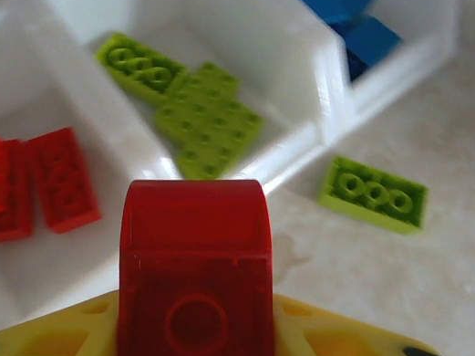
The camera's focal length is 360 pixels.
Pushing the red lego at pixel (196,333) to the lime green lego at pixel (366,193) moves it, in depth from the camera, farther
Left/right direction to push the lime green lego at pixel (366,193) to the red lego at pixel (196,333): left.
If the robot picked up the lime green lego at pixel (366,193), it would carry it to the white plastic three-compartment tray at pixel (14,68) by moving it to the left in the frame.
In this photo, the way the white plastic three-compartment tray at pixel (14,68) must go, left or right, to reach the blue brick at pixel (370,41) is right.
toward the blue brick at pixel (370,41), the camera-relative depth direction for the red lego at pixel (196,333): farther
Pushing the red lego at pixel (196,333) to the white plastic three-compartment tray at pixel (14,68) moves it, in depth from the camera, farther
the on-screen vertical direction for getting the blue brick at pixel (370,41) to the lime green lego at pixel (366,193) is down
